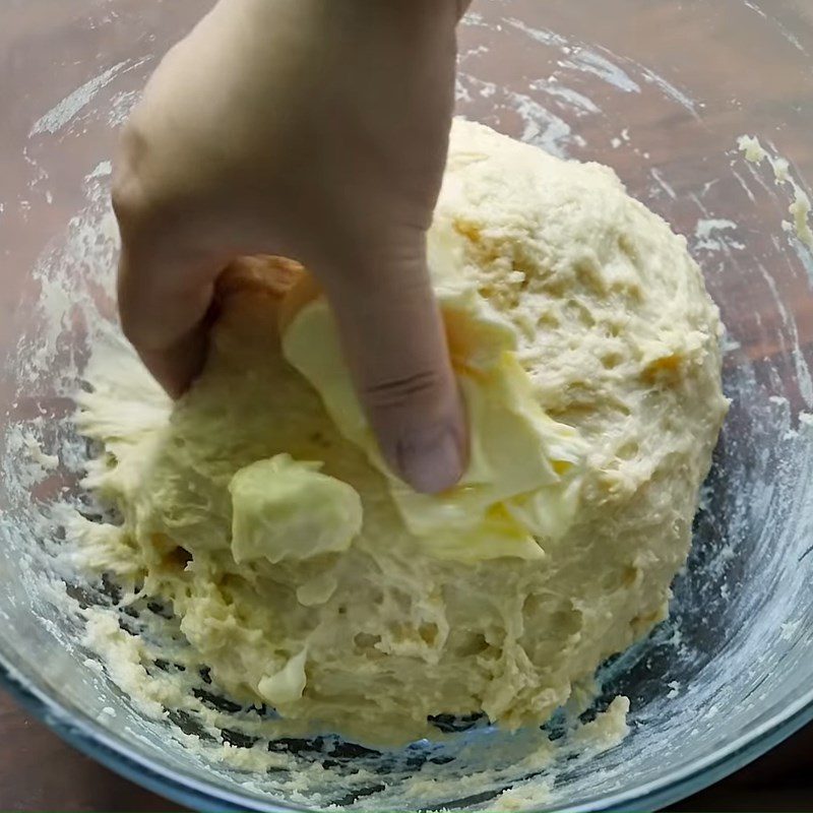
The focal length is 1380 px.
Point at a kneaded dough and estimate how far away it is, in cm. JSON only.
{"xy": [390, 553], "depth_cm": 34.6}
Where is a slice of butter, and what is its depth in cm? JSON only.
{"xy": [501, 434], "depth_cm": 33.5}
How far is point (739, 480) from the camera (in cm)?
41.7
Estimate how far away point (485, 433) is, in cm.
33.6
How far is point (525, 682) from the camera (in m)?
0.364
